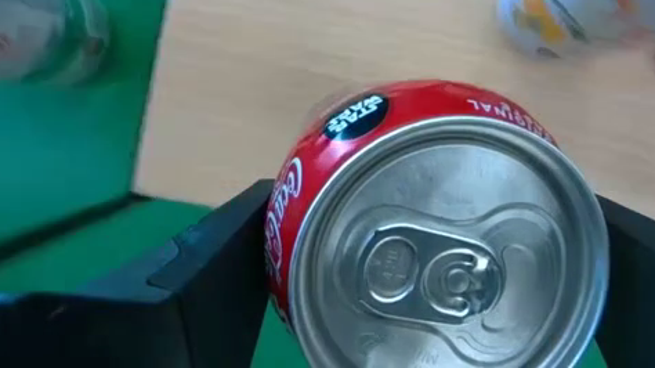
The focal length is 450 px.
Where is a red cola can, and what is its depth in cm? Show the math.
Pixel: (437, 234)
Endpoints: (267, 224), (604, 224)
Size in the image = 604 - 267 = 337 px
Real size: about 5.9 cm
Depth = focal length * real size / size in the image = 450 * 5.9 / 337 = 7.9 cm
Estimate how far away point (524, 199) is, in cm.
7.6
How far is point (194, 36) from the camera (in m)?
0.200
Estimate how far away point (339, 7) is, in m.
0.206
